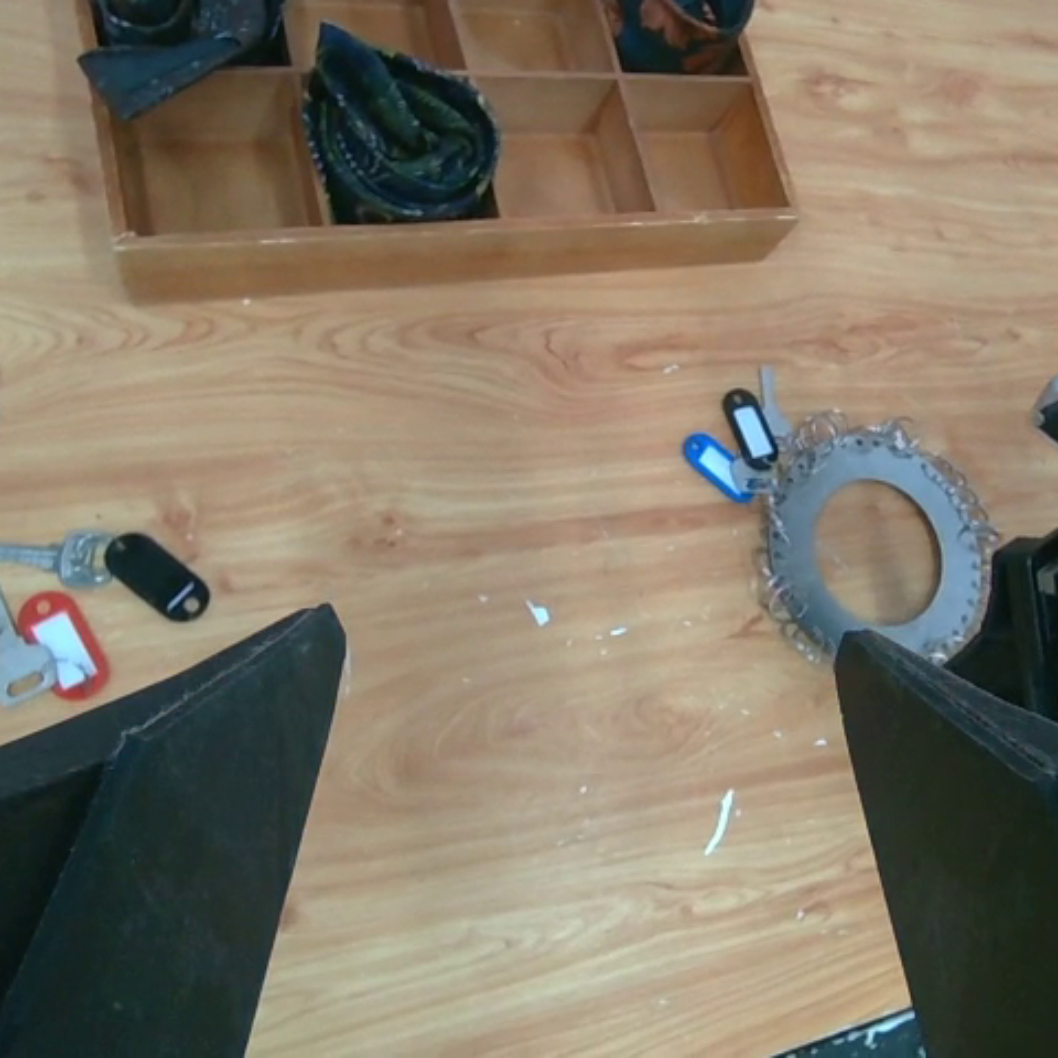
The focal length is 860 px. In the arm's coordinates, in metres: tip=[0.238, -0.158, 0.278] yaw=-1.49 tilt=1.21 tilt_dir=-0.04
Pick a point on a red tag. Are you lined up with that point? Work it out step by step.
Red tag: pixel (54, 622)
Spot straight below the gripper: (404, 750)
Offset right in the picture ≈ -0.150 m
Offset up in the picture ≈ 0.043 m
Picture right, in the arm's axes = (cos(yaw), sin(yaw)) = (cos(-1.49), sin(-1.49)) = (0.081, -0.997)
Picture up, in the arm's axes = (-sin(yaw), cos(yaw)) = (0.997, 0.081)
Move = offset right * picture right + offset up * picture up = -0.150 * (0.081, -0.997) + 0.043 * (0.997, 0.081) = (0.031, 0.153) m
New position = tip + move = (0.238, -0.158) + (0.031, 0.153) = (0.269, -0.005) m
Distance to move = sqrt(0.031^2 + 0.153^2) = 0.156 m
Lined up (within 0.02 m)? 0.156 >= 0.02, so no
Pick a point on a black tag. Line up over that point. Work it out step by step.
Black tag: pixel (137, 560)
Spot straight below the gripper: (404, 750)
Offset right in the picture ≈ -0.122 m
Offset up in the picture ≈ 0.072 m
Picture right, in the arm's axes = (cos(yaw), sin(yaw)) = (cos(-1.49), sin(-1.49)) = (0.081, -0.997)
Picture up, in the arm's axes = (-sin(yaw), cos(yaw)) = (0.997, 0.081)
Move = offset right * picture right + offset up * picture up = -0.122 * (0.081, -0.997) + 0.072 * (0.997, 0.081) = (0.062, 0.127) m
New position = tip + move = (0.238, -0.158) + (0.062, 0.127) = (0.300, -0.031) m
Distance to move = sqrt(0.062^2 + 0.127^2) = 0.141 m
Lined up already (within 0.02 m)? 0.141 >= 0.02, so no
